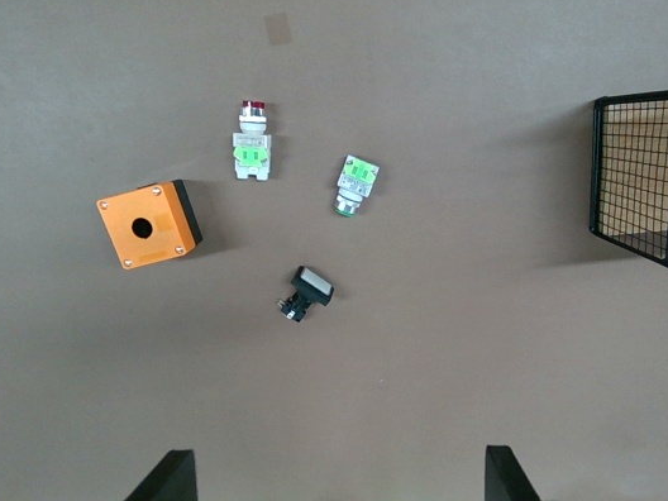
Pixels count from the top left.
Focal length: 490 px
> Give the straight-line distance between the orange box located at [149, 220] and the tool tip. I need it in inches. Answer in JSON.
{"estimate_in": 16.8}
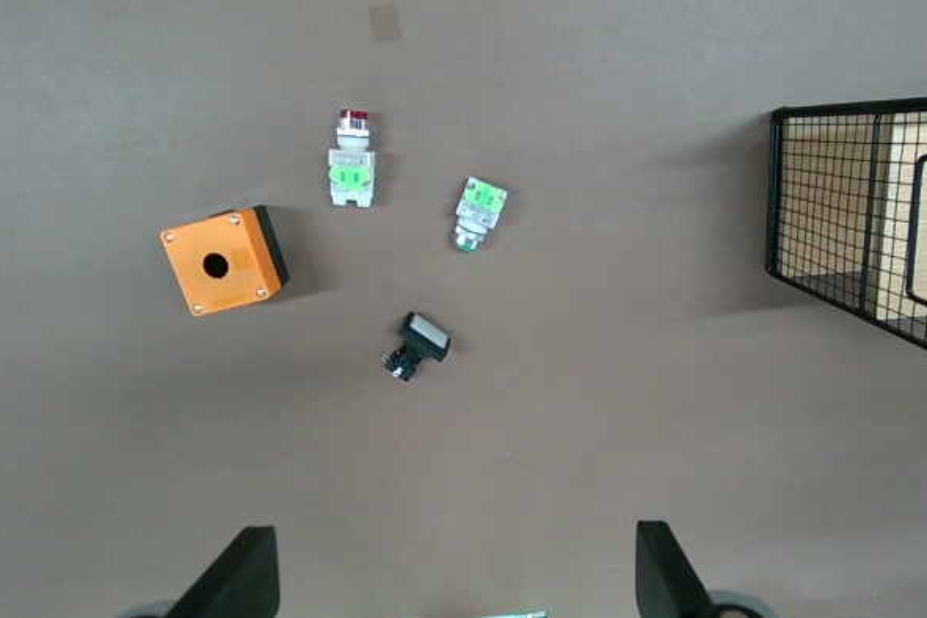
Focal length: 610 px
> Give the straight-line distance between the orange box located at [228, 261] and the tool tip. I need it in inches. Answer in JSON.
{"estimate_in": 16.9}
